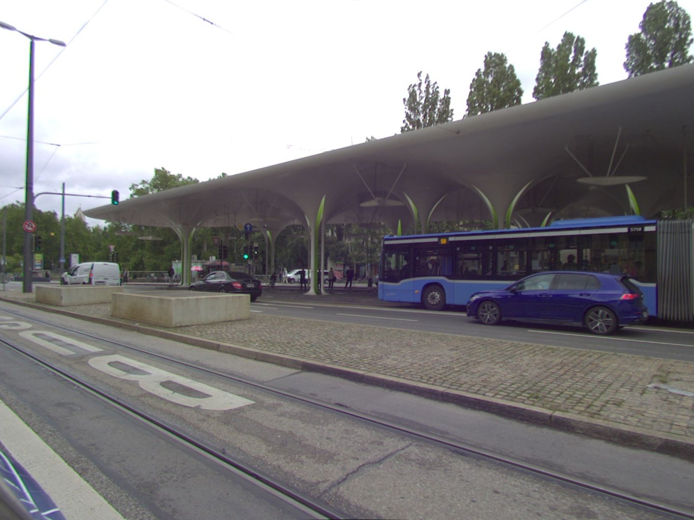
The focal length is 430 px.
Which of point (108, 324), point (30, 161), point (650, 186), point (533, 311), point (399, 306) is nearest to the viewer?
point (533, 311)

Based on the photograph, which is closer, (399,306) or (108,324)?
(108,324)

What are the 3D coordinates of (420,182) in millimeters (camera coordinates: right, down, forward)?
(4056, -4166, 23724)

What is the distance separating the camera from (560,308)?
10128mm

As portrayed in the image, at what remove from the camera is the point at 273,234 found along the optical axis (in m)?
43.9

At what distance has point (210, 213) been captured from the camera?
1448 inches

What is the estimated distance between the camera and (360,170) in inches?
889

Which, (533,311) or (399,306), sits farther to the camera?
(399,306)

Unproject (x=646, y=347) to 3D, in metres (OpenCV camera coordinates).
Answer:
(5.34, 1.51, 7.59)

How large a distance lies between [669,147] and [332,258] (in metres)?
54.8

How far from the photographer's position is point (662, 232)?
11444 mm

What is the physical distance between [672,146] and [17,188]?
3176 centimetres

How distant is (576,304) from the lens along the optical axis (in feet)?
32.5

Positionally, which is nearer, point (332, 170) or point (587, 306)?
point (587, 306)

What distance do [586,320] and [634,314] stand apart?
0.95 meters

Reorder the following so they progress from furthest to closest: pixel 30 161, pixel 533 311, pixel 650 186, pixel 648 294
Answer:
pixel 30 161, pixel 650 186, pixel 533 311, pixel 648 294

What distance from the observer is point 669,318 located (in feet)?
29.0

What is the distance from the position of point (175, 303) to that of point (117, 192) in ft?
69.8

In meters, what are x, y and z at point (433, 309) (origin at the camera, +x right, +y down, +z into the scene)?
(3.22, 1.78, 16.03)

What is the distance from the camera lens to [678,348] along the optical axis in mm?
7634

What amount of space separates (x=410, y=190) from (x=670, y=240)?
14.5 meters

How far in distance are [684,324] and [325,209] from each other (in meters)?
19.5

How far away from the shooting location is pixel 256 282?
1930cm
